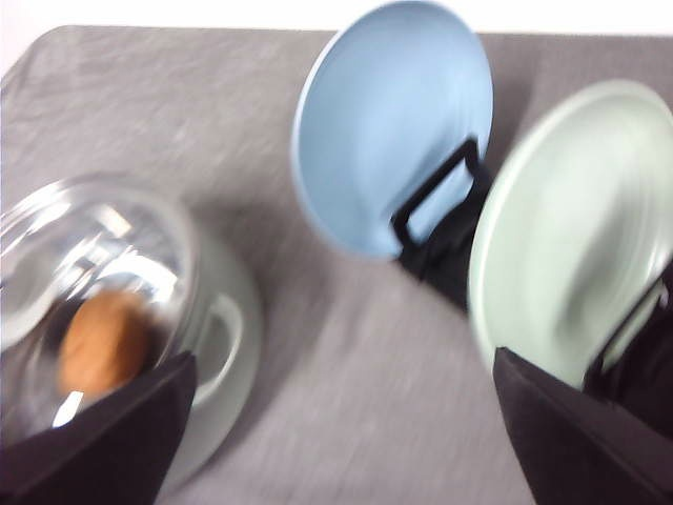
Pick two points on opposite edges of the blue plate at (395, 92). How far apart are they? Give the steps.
True size ≈ 19.5 cm
Opposite edges: (307, 214), (467, 27)
Size in the image = √((467 − 307)² + (214 − 27)²) = 246 px
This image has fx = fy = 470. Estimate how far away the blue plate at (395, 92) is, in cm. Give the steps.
Distance = focal length × true size / size in the image = 470 × 19.5 / 246 = 37.3 cm
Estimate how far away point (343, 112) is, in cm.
37.5
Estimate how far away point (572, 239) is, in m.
0.334
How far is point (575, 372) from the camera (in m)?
0.342
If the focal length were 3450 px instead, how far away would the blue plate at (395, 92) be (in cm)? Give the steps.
Distance = focal length × true size / size in the image = 3450 × 19.5 / 246 = 273.5 cm
